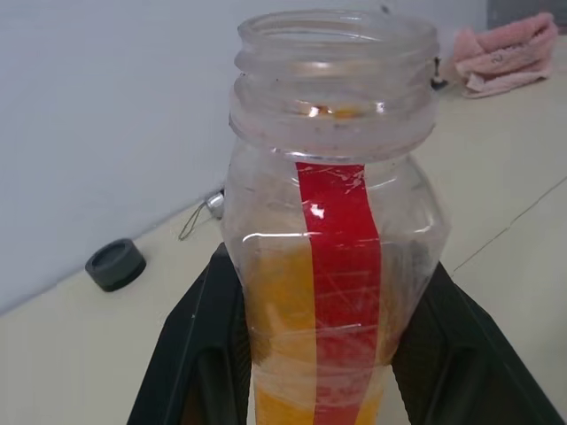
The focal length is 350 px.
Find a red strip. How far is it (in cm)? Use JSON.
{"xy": [339, 332], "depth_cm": 6.3}
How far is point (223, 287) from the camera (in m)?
0.066
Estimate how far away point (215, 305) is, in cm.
6.2
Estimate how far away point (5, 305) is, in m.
0.428
